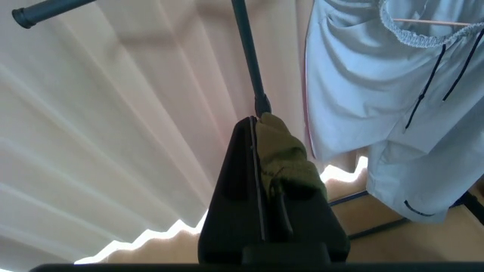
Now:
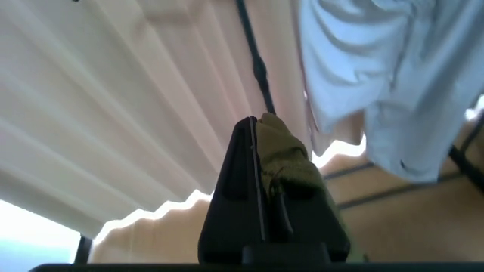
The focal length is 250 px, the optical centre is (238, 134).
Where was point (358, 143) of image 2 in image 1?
[353, 171]
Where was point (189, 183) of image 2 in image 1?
[171, 212]
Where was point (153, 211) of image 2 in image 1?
[130, 241]
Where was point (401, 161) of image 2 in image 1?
[406, 200]
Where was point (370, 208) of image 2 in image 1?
[368, 242]
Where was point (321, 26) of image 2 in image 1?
[328, 55]
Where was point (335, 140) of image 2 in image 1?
[329, 166]
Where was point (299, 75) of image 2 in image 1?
[298, 104]
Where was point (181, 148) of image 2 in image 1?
[163, 178]
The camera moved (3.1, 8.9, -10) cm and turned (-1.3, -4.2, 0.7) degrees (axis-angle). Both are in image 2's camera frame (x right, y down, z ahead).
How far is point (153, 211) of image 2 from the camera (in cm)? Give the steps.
In image 1: (130, 241)
Lens distortion: small
Corrected for the turn = (130, 241) rotated by (1.3, 4.2, -0.7) degrees = (153, 233)
Parallax in y = 233 - 211 = 22 px
Pixels from centre = 233 - 134 = 99 px
Depth = (focal length * move down - pixels from centre * move ahead) / parallax = (250 * 8.9 - 99 * (-10)) / 22 = (2225 - (-990)) / 22 = 3215 / 22 = 146.1 cm
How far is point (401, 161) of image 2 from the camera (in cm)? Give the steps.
In image 1: (406, 200)
Lens distortion: small
Corrected for the turn = (406, 200) rotated by (1.3, 4.2, -0.7) degrees = (434, 195)
Parallax in y = 195 - 161 = 34 px
Pixels from centre = 195 - 134 = 61 px
Depth = (focal length * move down - pixels from centre * move ahead) / parallax = (250 * 8.9 - 61 * (-10)) / 34 = (2225 - (-610)) / 34 = 2835 / 34 = 83.4 cm
